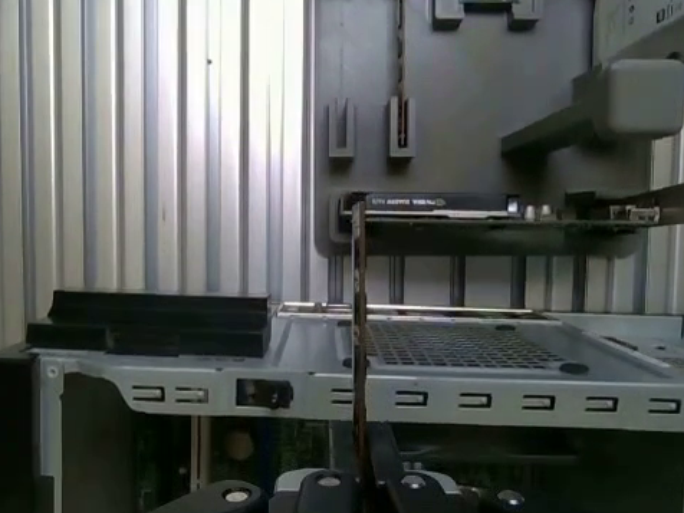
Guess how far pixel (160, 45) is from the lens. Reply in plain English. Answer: Judging by eye, pixel (160, 45) is 35.1 cm from the camera.
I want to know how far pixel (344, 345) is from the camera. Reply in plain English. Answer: In this image, the depth of pixel (344, 345) is roughly 24.6 cm.
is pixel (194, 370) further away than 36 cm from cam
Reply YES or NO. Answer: NO
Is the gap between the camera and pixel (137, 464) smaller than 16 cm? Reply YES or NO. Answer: NO
